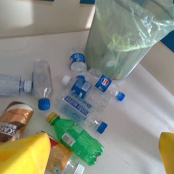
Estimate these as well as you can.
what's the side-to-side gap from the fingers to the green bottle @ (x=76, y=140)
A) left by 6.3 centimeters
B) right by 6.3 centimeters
A)
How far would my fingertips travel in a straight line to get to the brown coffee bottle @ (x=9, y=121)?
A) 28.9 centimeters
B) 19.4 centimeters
A)
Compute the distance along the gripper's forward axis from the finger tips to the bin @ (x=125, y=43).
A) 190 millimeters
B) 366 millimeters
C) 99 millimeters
B)
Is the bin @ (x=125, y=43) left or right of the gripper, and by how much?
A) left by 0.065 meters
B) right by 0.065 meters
B)
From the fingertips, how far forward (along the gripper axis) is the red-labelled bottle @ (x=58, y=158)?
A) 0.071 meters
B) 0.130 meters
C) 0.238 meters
B)
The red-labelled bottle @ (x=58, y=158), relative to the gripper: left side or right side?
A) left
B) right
A)
